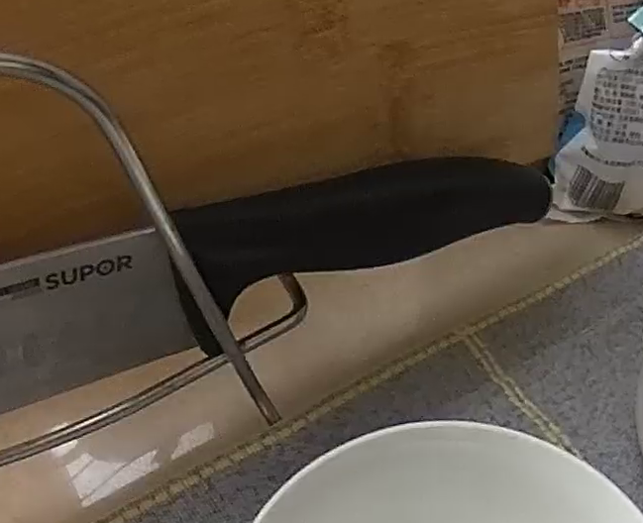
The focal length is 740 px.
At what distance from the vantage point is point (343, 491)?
17.6 cm

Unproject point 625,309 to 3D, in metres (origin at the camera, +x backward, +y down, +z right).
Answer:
(-0.280, 0.017, 0.122)

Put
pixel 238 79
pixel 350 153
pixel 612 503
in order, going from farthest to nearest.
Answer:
pixel 350 153 → pixel 238 79 → pixel 612 503

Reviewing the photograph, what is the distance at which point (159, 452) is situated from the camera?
227 millimetres

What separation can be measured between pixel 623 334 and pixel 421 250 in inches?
4.18

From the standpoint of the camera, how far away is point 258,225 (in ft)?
0.614

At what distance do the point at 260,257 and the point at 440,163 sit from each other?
6.3 centimetres

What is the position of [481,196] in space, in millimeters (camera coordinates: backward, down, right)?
(-221, -20, 48)

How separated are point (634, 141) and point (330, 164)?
147 mm

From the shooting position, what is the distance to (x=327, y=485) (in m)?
0.172

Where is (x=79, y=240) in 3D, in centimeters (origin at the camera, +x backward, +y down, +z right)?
(-17.7, -0.7, -6.0)

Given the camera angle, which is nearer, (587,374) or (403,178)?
(403,178)

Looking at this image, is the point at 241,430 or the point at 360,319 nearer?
the point at 241,430

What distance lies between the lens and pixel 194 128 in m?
0.188

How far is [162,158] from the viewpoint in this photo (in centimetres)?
18.5

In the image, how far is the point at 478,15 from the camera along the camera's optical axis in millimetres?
225

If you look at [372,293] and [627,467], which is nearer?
[627,467]

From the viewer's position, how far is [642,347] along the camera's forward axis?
0.875 ft

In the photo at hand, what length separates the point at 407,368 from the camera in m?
0.252

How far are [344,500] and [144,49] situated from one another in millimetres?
122

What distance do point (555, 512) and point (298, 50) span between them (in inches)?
5.54

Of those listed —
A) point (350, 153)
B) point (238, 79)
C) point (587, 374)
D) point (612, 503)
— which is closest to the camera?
point (612, 503)

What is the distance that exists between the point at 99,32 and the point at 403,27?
0.294 ft
